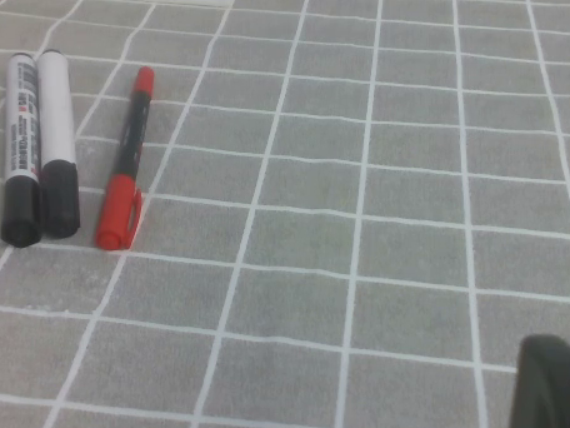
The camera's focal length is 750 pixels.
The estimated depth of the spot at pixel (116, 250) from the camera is 31.9 cm.
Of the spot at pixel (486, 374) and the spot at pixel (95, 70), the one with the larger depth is the spot at pixel (95, 70).
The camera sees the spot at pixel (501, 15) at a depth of 49.7 cm.
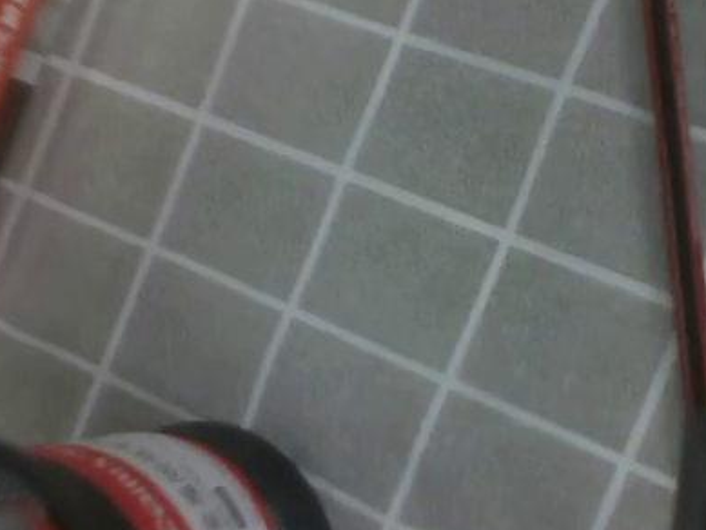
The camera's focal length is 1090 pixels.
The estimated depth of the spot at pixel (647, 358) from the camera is 25.7 cm.
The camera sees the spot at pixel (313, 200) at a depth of 29.6 cm.
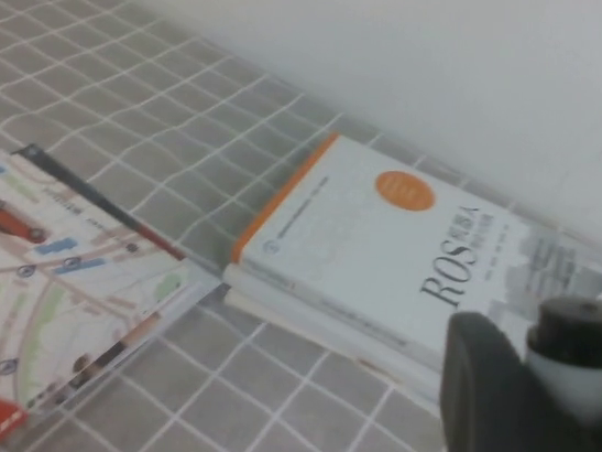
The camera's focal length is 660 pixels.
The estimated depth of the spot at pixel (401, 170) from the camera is 58.7 cm.
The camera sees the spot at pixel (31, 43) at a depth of 67.5 cm.
